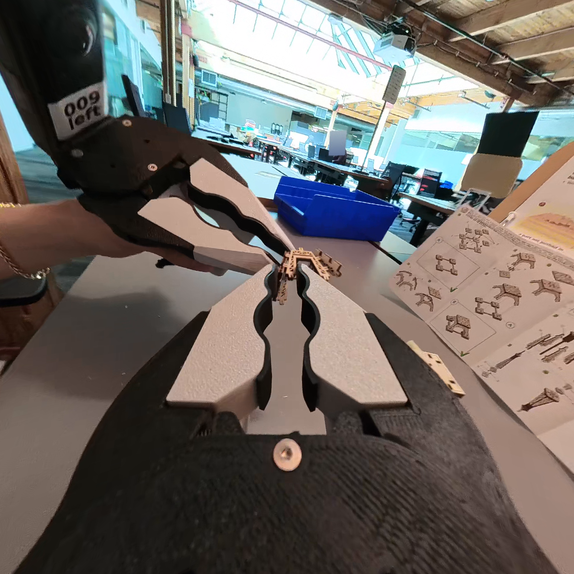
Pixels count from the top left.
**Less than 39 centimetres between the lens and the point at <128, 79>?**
No

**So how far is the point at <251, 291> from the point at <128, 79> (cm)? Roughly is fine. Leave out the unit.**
131

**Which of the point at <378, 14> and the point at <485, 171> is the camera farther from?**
point at <378, 14>

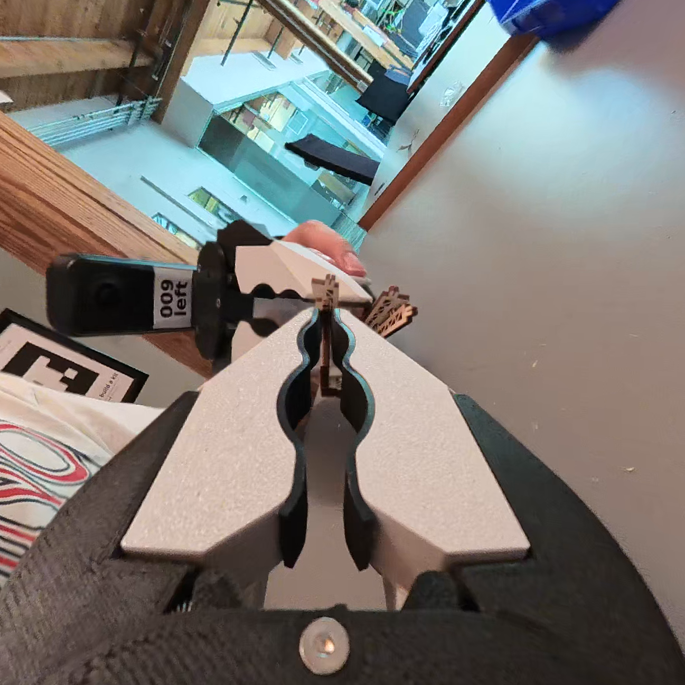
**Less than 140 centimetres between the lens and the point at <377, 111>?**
No

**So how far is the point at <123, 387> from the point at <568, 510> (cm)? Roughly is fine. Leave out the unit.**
98

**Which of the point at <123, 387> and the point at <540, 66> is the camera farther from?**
point at <123, 387>

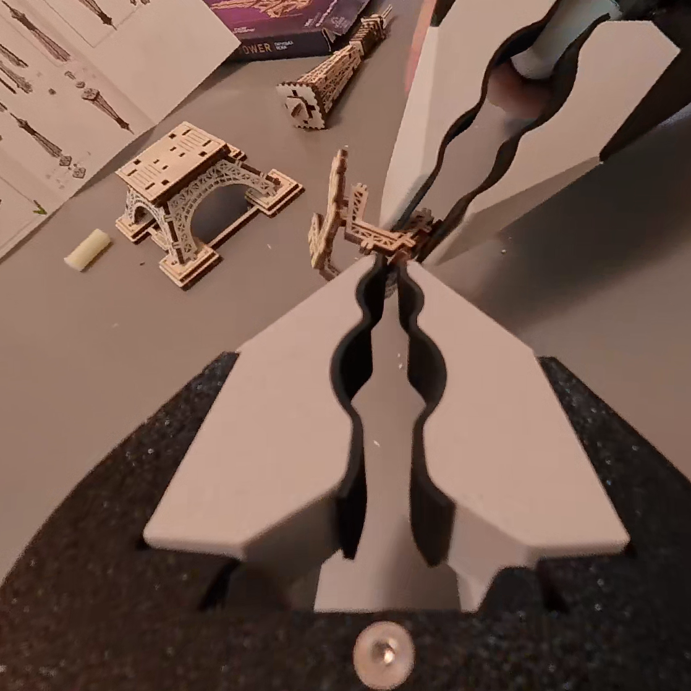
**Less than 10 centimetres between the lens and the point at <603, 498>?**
Yes

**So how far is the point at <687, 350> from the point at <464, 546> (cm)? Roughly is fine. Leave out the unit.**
14

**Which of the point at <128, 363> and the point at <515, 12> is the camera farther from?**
point at <128, 363>

